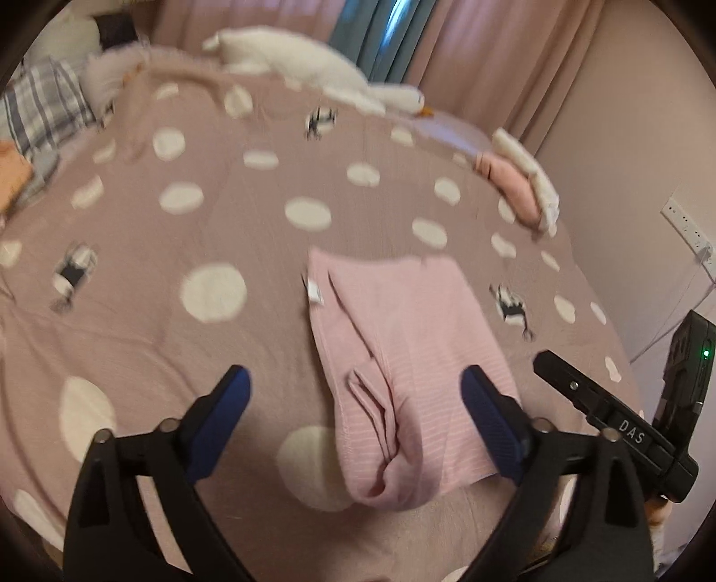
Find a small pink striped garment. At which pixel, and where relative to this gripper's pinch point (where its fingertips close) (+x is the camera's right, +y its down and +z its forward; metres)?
(394, 340), offset (0.033, 0.009, 0.118)

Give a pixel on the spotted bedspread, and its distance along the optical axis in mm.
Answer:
(178, 251), 256 mm

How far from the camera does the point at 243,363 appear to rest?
20.2 centimetres

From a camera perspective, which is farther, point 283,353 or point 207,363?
point 283,353

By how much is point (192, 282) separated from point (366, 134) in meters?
0.495

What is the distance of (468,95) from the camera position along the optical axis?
104.8cm

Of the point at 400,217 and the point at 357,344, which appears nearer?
the point at 357,344

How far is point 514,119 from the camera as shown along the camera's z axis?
113.3 centimetres

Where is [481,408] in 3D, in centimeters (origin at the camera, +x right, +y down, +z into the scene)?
(4.5, 4.3, 8.9)

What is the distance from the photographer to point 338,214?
0.398 m

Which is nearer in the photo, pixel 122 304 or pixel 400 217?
pixel 122 304

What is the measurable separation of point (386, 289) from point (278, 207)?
0.197 metres

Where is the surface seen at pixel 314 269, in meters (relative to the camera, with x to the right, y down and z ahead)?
(-0.044, -0.023, 0.271)

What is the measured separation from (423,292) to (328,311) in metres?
0.122

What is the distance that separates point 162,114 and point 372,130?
1.534ft

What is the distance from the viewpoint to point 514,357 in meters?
0.309

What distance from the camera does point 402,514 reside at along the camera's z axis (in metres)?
0.154

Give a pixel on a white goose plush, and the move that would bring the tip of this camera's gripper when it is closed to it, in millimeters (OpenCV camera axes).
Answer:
(313, 67), offset (-122, -632, 410)

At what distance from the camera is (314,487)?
0.154 m

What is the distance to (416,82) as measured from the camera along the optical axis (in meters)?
1.010
